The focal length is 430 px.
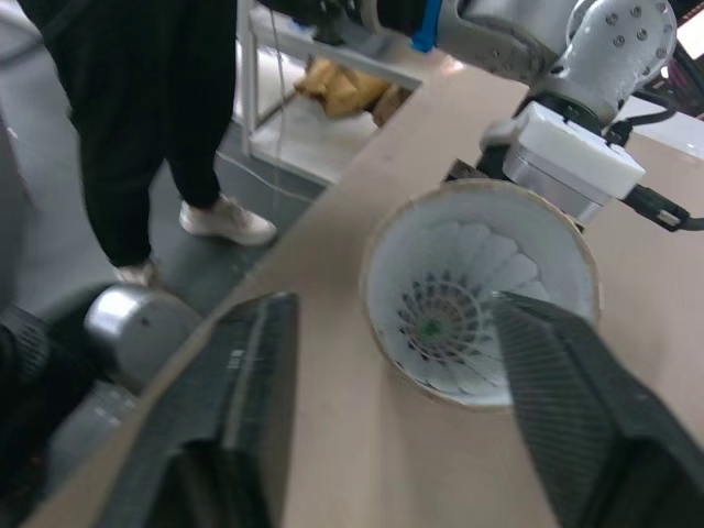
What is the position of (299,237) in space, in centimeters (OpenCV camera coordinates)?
(-3.8, -2.0, 29.7)

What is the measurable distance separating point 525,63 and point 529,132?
0.327 feet

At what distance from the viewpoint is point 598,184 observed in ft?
0.574

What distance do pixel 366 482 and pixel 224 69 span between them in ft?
2.830

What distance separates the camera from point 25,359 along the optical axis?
306 mm

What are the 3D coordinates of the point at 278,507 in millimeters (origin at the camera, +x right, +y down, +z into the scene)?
(-11, 35, 62)

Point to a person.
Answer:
[155, 122]

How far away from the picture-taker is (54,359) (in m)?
0.319

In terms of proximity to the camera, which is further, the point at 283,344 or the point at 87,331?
the point at 87,331

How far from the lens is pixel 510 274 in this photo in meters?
0.177

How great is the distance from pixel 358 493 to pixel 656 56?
0.893ft

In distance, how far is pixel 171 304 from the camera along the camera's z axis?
38.6 centimetres

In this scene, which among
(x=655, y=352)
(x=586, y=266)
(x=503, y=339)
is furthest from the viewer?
(x=655, y=352)

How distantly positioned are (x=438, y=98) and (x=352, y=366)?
32.5cm

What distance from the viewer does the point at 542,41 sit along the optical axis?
0.780 feet

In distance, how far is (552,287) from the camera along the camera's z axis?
16.5 centimetres

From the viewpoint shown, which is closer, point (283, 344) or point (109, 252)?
point (283, 344)

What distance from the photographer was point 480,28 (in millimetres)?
251
